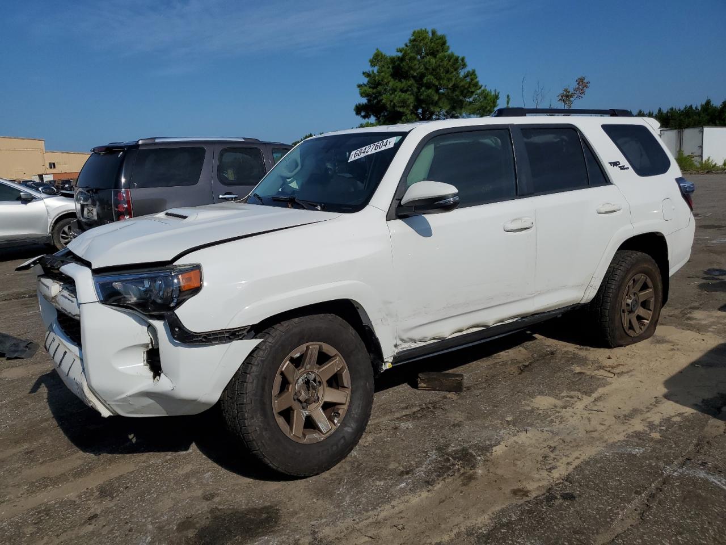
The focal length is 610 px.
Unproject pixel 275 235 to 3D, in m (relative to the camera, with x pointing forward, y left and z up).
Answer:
(3.18, 0.46, 0.19)

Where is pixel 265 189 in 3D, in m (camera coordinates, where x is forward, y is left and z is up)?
(4.55, 0.73, 0.62)

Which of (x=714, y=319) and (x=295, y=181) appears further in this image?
(x=714, y=319)

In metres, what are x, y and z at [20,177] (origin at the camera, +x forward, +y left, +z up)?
(51.88, 29.28, 8.11)

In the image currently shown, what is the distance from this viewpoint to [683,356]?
4.87 meters

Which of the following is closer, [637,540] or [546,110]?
[637,540]

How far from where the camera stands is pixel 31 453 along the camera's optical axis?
364 cm

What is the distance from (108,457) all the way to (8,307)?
4.89 metres

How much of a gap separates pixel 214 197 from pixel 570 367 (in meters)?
5.43

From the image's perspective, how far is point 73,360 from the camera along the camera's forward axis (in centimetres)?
309

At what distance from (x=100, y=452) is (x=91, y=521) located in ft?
2.46

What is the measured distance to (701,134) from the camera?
35094mm

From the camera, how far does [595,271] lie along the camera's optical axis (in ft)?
15.2

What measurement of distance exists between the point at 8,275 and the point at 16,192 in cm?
256

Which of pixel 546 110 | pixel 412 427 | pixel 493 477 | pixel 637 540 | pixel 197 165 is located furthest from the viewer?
pixel 197 165

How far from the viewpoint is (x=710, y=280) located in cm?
744

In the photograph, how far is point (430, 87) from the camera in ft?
108

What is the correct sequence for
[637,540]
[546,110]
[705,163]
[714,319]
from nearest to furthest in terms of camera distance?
[637,540], [546,110], [714,319], [705,163]

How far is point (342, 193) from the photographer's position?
12.6 feet

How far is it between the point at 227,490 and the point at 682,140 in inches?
1577

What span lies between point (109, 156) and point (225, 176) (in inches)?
60.5

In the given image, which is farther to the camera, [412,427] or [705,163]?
[705,163]

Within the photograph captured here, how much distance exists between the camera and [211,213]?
3824mm
